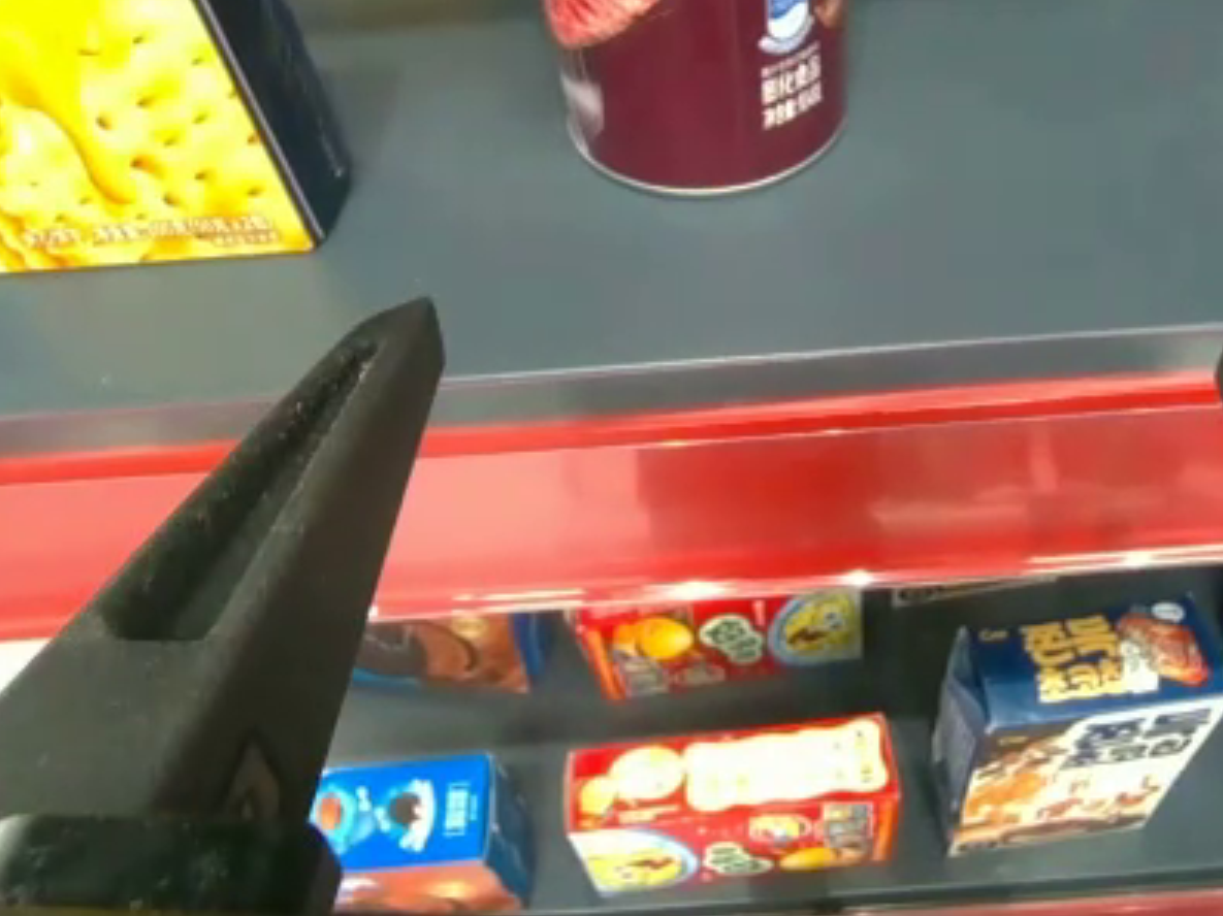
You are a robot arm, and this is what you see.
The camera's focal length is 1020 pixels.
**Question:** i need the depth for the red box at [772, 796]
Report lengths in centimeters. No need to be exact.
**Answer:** around 45 centimeters

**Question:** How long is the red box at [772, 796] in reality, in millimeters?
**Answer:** around 149 millimeters

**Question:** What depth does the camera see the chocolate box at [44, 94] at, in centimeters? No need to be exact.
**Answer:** around 20 centimeters

